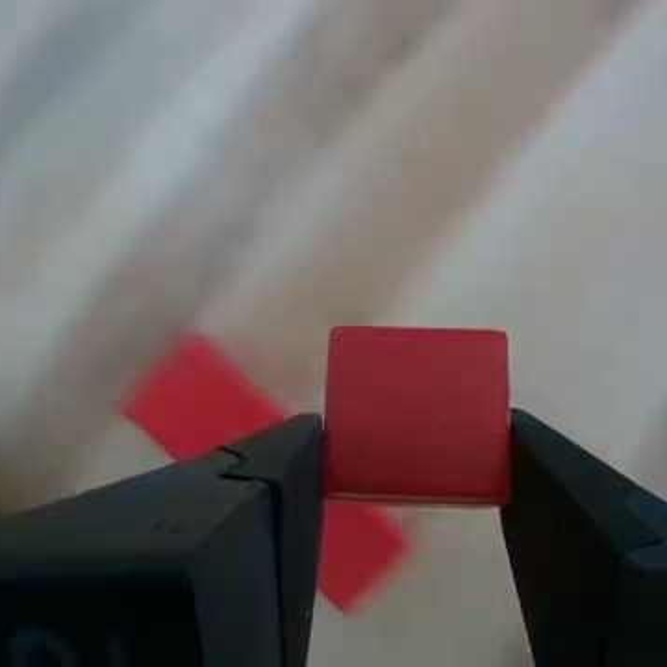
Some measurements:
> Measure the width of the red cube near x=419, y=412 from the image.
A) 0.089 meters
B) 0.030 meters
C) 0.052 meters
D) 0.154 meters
B
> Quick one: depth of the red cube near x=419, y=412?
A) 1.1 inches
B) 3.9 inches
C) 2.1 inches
B
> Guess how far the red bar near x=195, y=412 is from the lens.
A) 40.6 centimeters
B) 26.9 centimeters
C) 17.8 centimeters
C
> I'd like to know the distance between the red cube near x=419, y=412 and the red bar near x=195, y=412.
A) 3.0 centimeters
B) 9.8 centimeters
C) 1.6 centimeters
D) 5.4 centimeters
B
